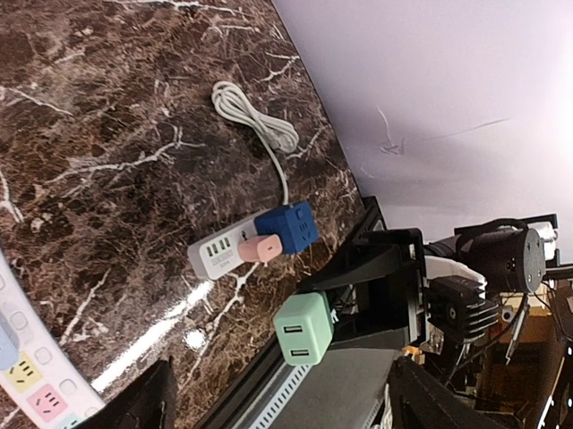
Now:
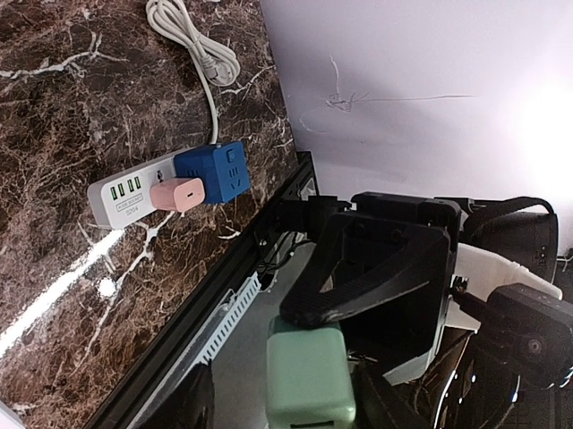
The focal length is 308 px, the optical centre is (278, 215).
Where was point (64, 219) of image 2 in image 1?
[171, 273]
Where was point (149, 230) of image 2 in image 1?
[238, 278]
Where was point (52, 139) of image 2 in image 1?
[156, 213]
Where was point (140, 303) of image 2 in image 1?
[233, 338]
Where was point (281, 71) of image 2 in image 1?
[337, 127]
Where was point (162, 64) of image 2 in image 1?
[233, 143]
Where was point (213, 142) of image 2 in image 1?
[285, 202]
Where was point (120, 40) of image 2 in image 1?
[197, 129]
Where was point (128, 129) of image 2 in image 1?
[214, 200]
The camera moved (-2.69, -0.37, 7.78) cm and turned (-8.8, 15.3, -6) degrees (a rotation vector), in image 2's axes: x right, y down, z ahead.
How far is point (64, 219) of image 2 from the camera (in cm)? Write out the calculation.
In image 1: (171, 273)
Lens distortion: too large to triangulate
Estimated depth ~ 24.8 cm
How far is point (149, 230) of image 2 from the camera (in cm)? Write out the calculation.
In image 1: (238, 278)
Lens distortion: too large to triangulate
Estimated depth ~ 34.6 cm
